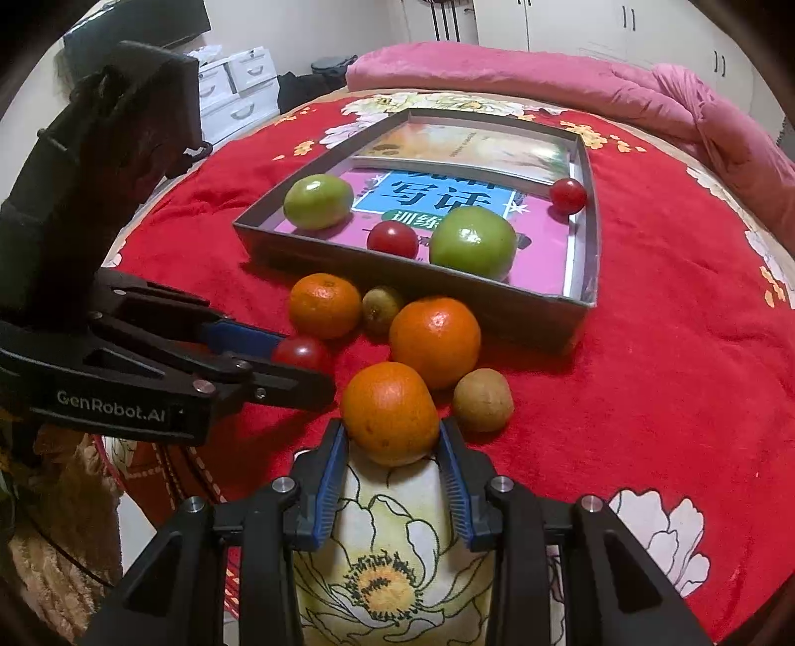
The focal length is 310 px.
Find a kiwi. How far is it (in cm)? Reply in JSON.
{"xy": [481, 400], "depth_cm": 11.6}
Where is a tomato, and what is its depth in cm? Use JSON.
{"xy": [300, 351], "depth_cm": 14.0}
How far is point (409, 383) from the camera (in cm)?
11.1
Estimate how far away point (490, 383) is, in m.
0.12
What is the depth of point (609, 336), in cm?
12.9
